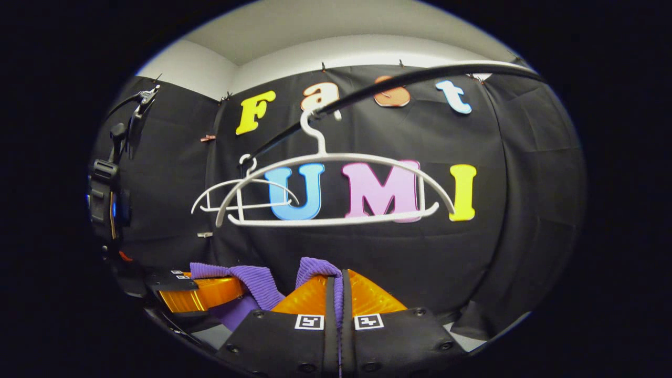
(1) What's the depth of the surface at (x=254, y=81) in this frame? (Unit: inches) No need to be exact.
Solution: It's about 35 in away.
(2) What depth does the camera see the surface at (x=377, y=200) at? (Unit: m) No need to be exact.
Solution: It's 0.72 m away.
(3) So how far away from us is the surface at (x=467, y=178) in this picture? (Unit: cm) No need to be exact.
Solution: It's about 65 cm away.
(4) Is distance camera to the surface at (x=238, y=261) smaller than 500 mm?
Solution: nope
